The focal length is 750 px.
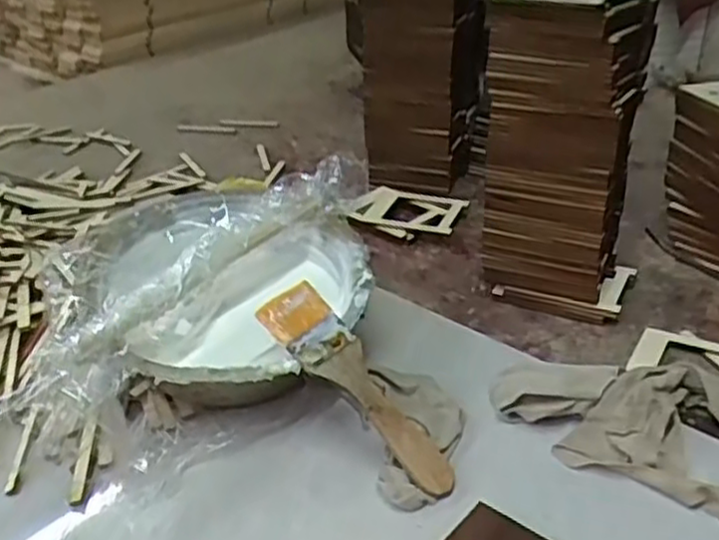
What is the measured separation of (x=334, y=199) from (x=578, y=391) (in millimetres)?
221

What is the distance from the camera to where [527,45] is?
0.511 metres

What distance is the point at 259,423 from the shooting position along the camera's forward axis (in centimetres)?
48.6

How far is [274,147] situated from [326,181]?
393 mm

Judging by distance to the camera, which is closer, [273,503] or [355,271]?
[273,503]

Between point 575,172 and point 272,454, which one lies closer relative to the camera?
point 272,454

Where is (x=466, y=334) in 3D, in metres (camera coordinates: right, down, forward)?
(0.081, 0.049, 0.568)

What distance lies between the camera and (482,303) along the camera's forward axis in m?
0.621

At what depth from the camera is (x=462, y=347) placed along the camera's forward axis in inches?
21.64

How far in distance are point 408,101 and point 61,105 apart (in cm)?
66.3

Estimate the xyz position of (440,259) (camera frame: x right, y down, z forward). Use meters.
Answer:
(0.075, -0.010, 0.689)

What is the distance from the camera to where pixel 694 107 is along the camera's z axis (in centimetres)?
63.0

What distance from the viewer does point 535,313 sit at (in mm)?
601

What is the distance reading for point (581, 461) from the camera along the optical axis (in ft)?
1.448

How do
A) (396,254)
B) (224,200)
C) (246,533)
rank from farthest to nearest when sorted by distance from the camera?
(396,254) → (224,200) → (246,533)

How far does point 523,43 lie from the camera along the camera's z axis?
0.512m

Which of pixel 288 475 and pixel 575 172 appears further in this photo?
pixel 575 172

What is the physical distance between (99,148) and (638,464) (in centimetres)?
75.4

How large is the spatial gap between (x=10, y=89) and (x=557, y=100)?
1.327 meters

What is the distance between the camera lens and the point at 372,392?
0.441 metres

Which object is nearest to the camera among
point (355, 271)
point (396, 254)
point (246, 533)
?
point (246, 533)

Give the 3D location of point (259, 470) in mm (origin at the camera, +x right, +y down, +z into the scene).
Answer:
(-60, 120, 447)

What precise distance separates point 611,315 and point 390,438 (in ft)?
0.791
